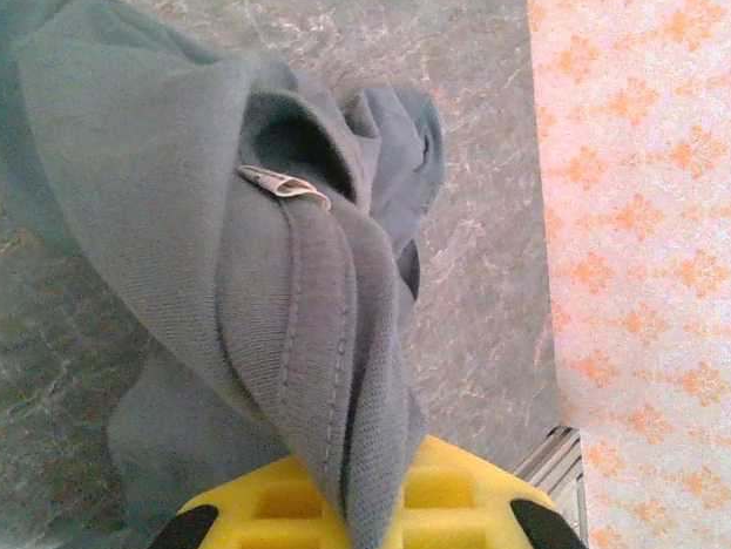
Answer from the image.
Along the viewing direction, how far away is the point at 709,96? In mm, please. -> 516 mm
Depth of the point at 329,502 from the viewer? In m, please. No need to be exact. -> 0.07 m
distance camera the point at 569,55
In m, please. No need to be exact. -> 0.61 m
